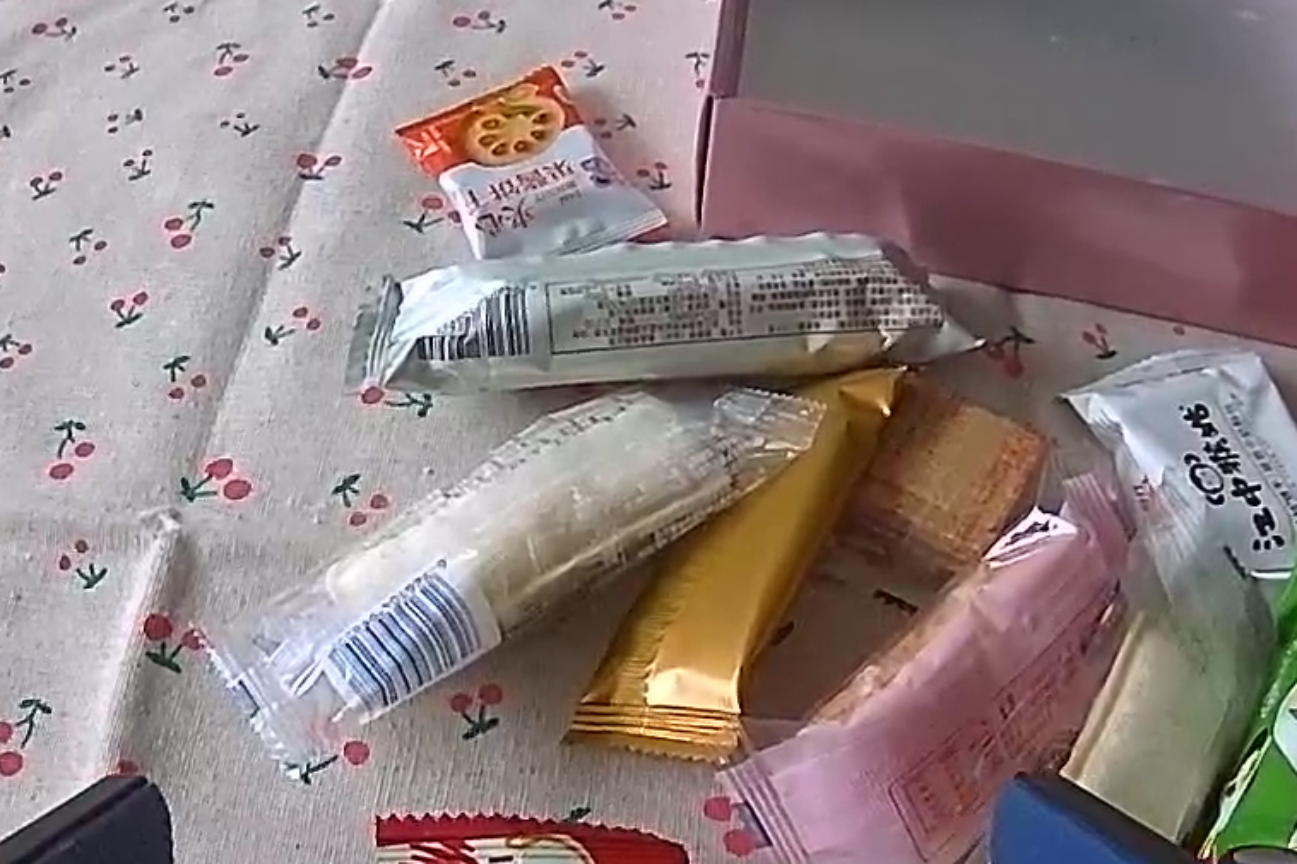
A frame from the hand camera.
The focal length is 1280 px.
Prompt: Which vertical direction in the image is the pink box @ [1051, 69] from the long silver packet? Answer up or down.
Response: up

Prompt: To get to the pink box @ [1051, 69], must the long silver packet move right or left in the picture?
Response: right

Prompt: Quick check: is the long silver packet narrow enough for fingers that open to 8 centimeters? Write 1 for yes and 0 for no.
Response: 1

